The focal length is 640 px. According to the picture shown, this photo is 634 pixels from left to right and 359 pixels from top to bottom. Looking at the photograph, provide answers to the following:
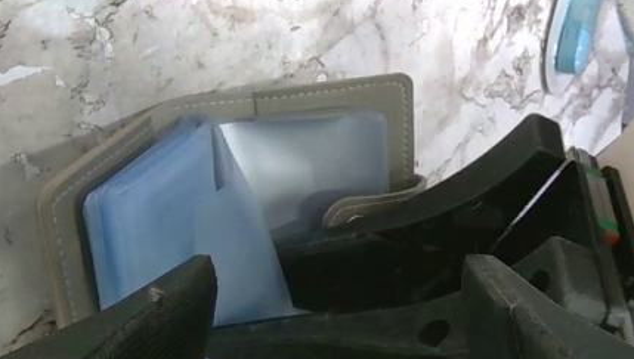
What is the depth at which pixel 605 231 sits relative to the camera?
0.165 metres

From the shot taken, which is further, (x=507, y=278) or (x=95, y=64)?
(x=95, y=64)

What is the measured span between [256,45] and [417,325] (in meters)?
0.121

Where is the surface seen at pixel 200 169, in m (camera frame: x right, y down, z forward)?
(-0.036, -0.003, 0.204)

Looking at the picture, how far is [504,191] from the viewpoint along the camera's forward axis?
193mm

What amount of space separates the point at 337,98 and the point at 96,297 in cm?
10.1

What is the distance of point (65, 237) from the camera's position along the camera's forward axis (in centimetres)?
17.9

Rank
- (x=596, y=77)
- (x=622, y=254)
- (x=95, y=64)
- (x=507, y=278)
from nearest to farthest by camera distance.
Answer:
(x=507, y=278) → (x=622, y=254) → (x=95, y=64) → (x=596, y=77)

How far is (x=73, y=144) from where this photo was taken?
0.193 m

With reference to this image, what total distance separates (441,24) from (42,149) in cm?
22.0

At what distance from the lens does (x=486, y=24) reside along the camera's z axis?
0.376m

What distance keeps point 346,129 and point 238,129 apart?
0.037m

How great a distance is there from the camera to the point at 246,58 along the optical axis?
237mm

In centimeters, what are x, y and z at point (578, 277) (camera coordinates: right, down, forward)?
(6.3, 2.3, 14.8)

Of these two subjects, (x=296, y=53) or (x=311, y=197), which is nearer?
(x=311, y=197)

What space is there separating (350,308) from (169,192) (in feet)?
0.261

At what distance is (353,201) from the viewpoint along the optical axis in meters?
0.222

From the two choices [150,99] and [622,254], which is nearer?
[622,254]

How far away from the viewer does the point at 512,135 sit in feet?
0.647

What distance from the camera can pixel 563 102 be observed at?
20.05 inches

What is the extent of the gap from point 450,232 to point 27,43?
135 mm

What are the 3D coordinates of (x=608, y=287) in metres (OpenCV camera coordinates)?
(0.071, 0.026, 0.149)

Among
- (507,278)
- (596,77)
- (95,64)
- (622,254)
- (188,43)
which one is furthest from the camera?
(596,77)
